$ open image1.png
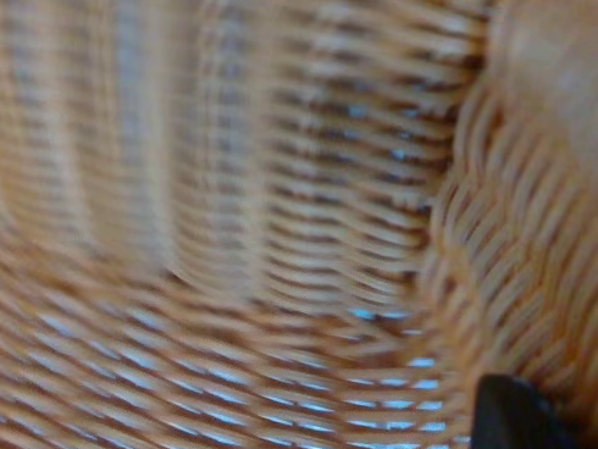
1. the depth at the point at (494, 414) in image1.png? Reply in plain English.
That's 4.4 inches.
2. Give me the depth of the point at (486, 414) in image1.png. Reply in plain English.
Roughly 4.6 inches.
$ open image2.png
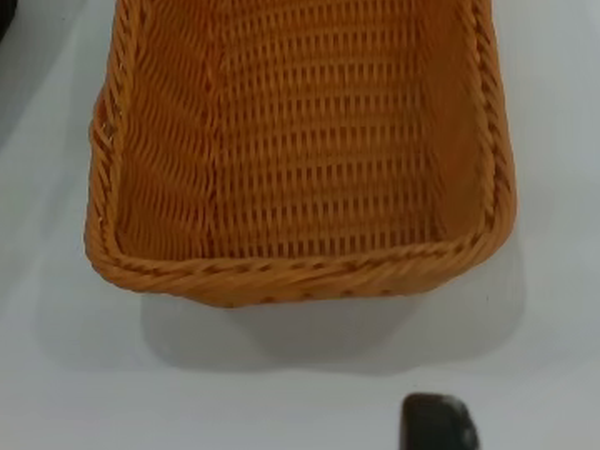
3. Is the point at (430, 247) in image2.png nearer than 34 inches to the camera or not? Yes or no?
yes
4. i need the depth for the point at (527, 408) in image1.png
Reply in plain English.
Roughly 4.4 inches from the viewpoint.
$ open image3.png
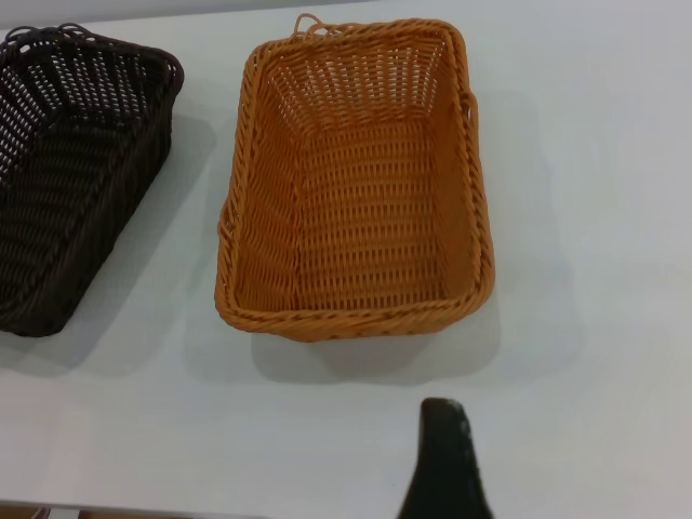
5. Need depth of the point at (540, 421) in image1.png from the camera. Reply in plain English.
The camera is 4.2 inches from the point at (540, 421) in image1.png.
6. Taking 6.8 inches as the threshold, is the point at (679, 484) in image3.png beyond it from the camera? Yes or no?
yes
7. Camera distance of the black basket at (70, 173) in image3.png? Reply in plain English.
25.0 inches.
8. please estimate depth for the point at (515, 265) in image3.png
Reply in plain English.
The camera is 20.7 inches from the point at (515, 265) in image3.png.
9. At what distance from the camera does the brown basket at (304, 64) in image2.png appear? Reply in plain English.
Looks like 22.7 inches.
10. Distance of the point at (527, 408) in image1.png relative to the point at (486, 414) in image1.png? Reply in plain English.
Around 0.3 inches, point to point.
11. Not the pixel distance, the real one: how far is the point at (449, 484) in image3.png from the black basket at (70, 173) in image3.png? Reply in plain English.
I get 24.4 inches.
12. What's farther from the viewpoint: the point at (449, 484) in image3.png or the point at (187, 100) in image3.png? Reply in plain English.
That would be the point at (187, 100) in image3.png.
